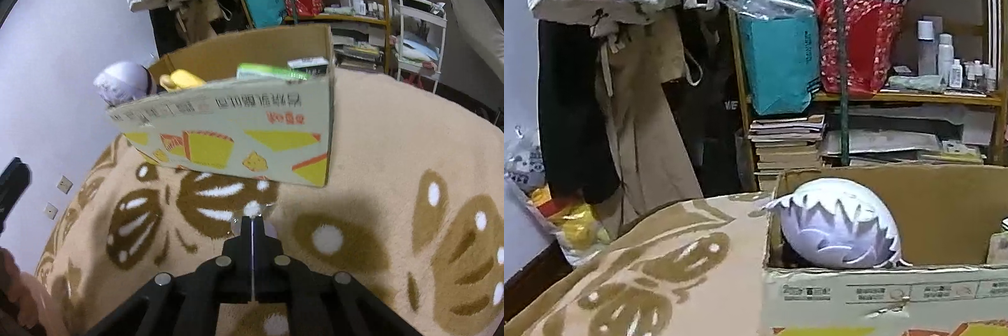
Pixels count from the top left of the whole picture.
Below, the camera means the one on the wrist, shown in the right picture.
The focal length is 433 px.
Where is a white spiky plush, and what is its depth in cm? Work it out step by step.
Pixel: (838, 229)
Opposite edges: (779, 226), (894, 221)
Apparent size = √((894 − 779)² + (226 − 221)²) = 115 px
True size ≈ 5.9 cm
Depth = focal length × true size / apparent size = 433 × 5.9 / 115 = 22.2 cm
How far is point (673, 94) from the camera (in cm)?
110.9
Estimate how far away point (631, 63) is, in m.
0.96
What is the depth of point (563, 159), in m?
0.96
